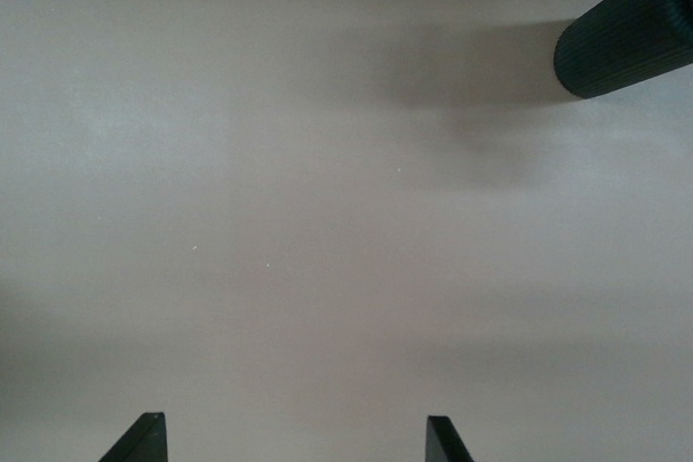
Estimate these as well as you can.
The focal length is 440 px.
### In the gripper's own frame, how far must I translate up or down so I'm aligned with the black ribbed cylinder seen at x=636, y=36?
23.5 centimetres up

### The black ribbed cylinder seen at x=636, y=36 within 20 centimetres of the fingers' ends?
nope

